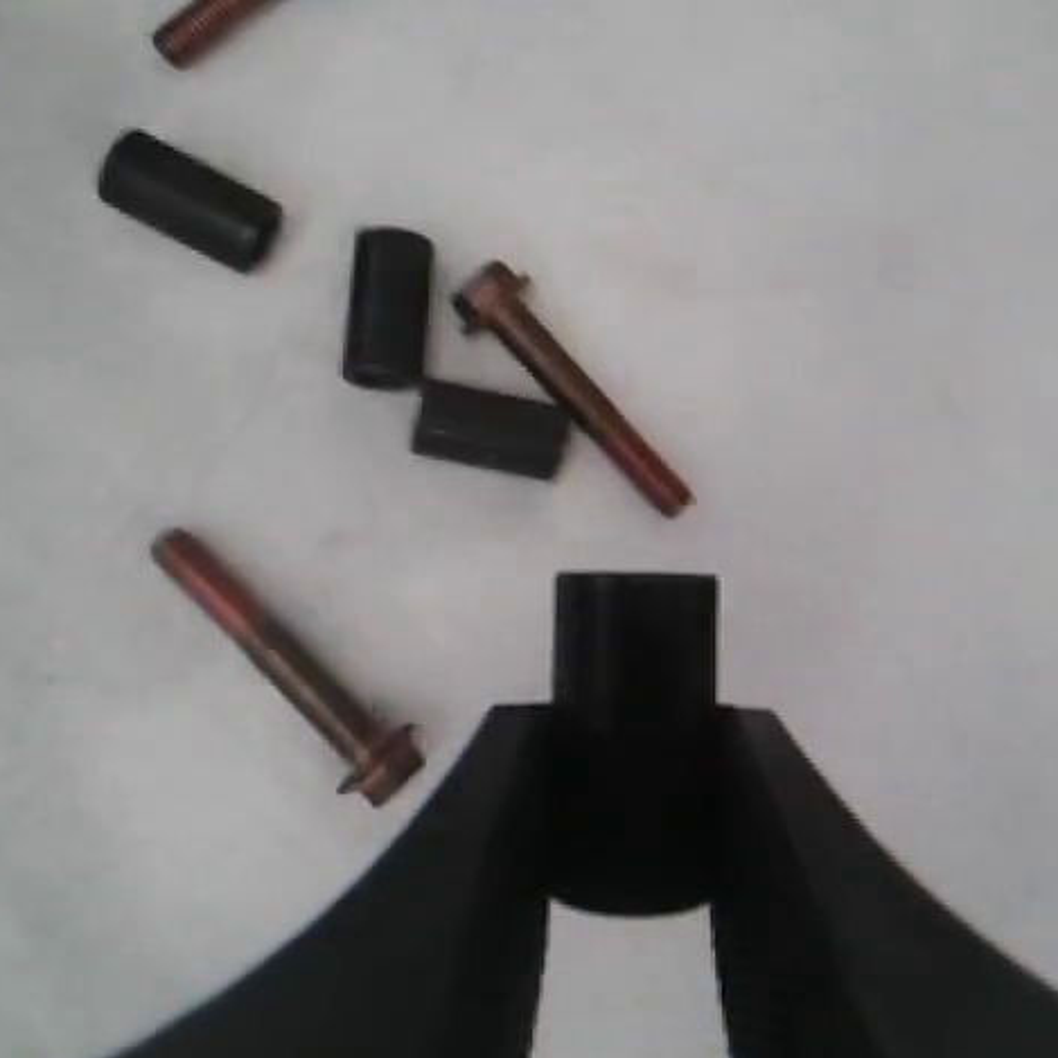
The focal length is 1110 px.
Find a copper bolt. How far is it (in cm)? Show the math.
Position in the image: (492, 305)
Opposite edges: (470, 280), (691, 500)
Apparent span = √((691 − 470)² + (500 − 280)²) = 312 px
Physical span ≈ 6.7 cm
Distance = focal length × physical span ÷ apparent span = 1110 × 6.7 ÷ 312 = 23.8 cm
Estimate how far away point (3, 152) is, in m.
0.223
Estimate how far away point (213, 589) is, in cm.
21.8
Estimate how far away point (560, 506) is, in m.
0.245
